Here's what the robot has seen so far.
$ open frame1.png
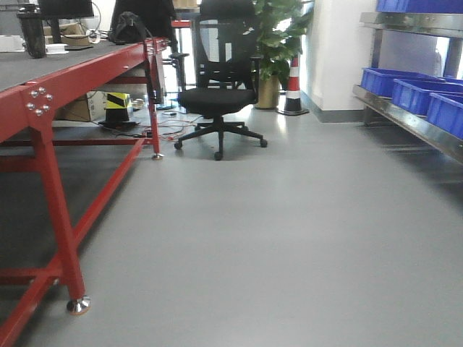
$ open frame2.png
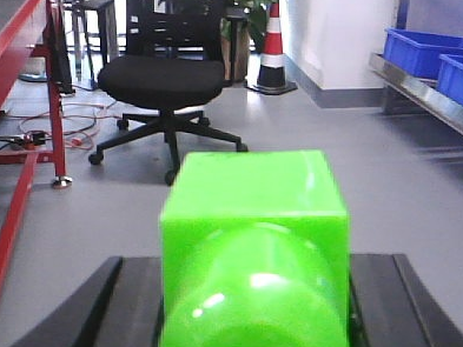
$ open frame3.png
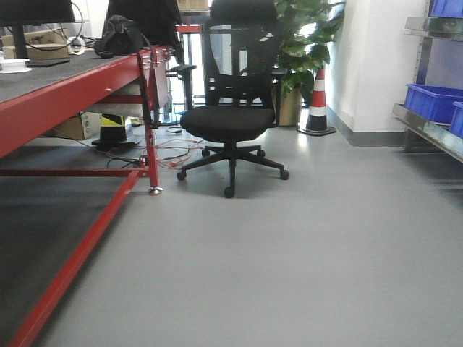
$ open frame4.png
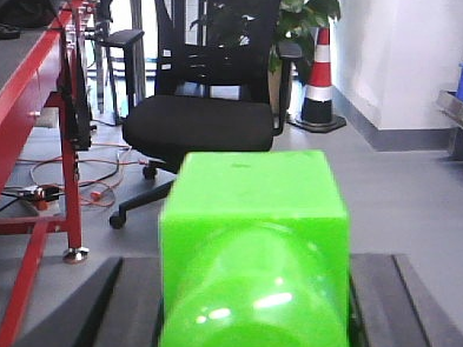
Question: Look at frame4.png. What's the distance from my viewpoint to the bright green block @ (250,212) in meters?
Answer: about 0.092 m

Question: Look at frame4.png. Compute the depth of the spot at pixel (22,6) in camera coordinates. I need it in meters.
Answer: about 1.304 m

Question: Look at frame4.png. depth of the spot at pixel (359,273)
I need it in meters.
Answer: about 0.102 m

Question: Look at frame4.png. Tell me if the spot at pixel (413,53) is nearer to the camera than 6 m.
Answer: yes

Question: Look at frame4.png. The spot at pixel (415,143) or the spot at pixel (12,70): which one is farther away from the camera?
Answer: the spot at pixel (415,143)

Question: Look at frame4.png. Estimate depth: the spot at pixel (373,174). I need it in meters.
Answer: about 2.819 m

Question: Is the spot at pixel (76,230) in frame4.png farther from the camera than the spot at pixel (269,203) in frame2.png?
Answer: yes

